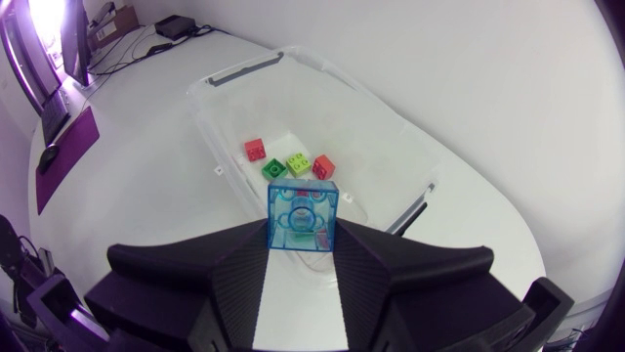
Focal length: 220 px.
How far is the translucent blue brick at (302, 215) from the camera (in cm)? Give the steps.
True size ≈ 3.1 cm
Endpoints: (268, 213), (336, 217)
Size in pixels = √((336 - 268)² + (217 - 213)²) = 68 px
Depth = focal length × true size / size in pixels = 220 × 3.1 / 68 = 10.0 cm
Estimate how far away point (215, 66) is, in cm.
57.1
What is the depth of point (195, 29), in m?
0.702
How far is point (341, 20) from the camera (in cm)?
42.5
